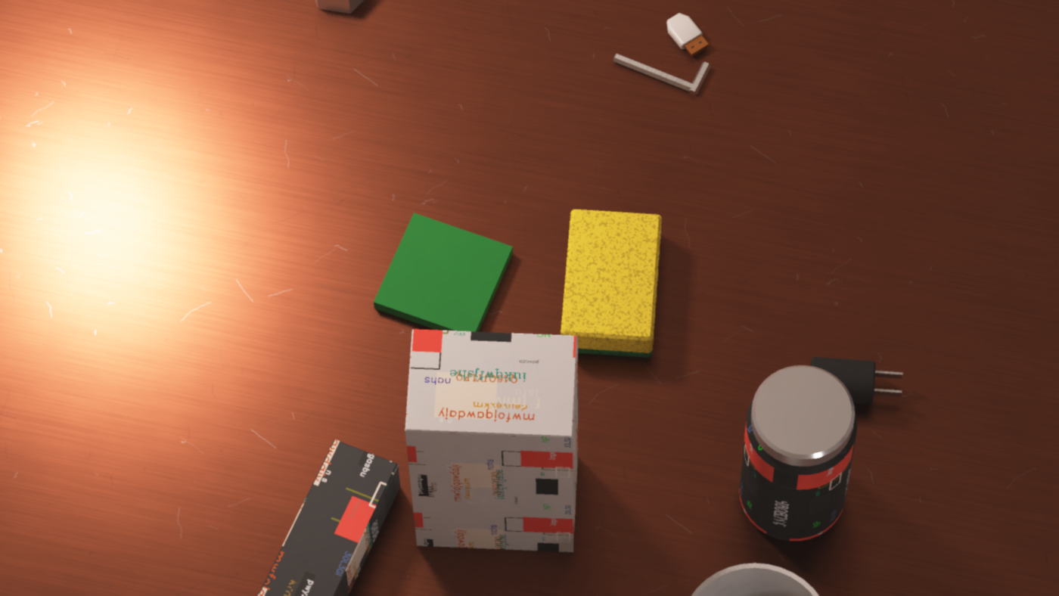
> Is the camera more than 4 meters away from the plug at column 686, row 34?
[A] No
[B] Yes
A
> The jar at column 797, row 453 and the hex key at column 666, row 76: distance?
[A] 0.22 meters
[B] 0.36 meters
B
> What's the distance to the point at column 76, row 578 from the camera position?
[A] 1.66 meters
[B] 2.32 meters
B
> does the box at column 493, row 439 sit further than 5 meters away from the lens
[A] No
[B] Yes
A
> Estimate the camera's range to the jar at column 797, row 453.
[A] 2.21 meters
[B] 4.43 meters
A
